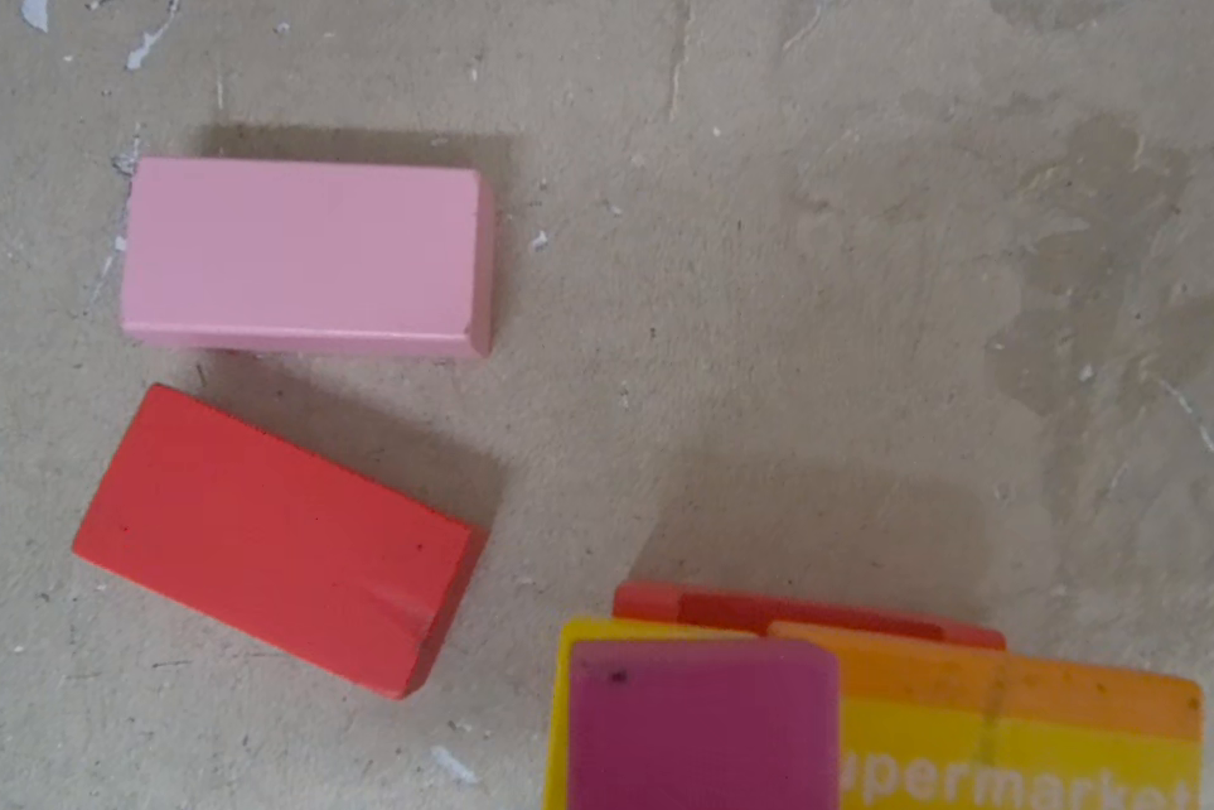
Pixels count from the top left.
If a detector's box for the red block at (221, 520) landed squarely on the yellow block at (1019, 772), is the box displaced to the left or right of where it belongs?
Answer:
Right.
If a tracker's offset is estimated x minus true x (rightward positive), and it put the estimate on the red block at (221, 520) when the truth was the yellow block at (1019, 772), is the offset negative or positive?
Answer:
Negative.
